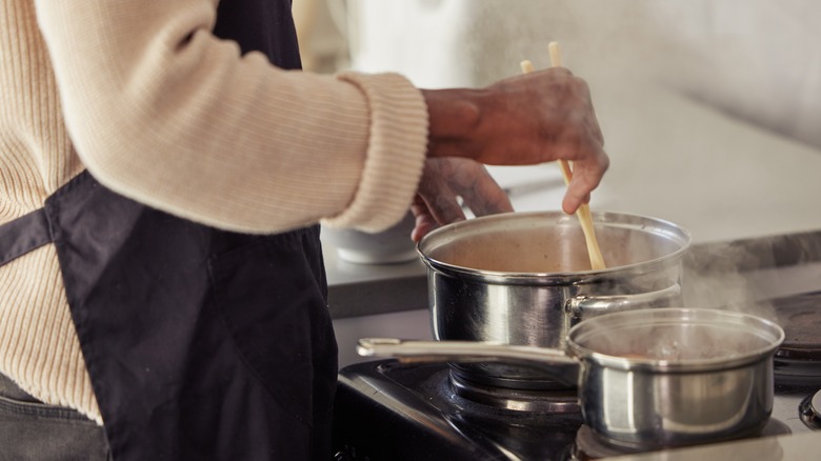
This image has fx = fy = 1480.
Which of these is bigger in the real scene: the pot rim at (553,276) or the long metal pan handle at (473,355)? pot rim
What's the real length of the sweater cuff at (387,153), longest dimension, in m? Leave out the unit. 0.116
